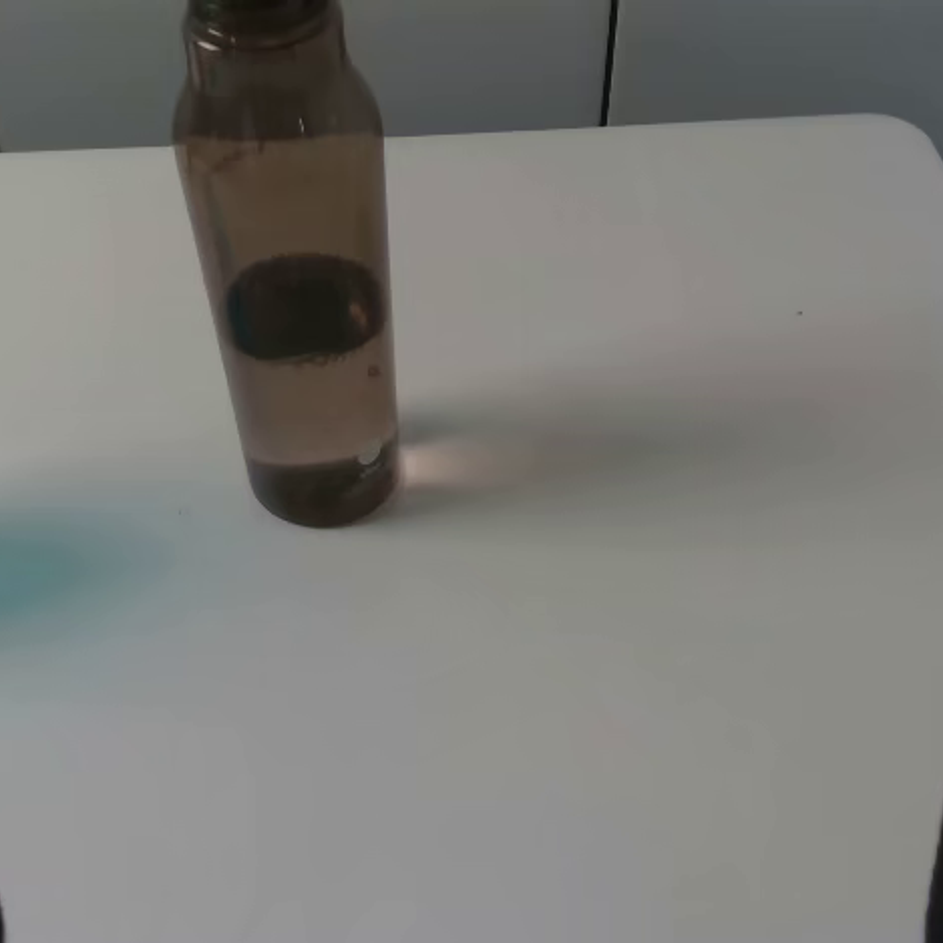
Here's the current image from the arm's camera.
Along the approach vector, what's the offset from the TCP to the bottle @ [280, 145]? Measure in cm. Just the number.
Answer: 27.4
How much left-right adjustment before the fingers are lined up with the bottle @ [280, 145]? Measure in cm. Just the number. Count right as positive.
Answer: -3.5
To get the bottle @ [280, 145] straight ahead of the gripper, up or down in its camera view?
Answer: up
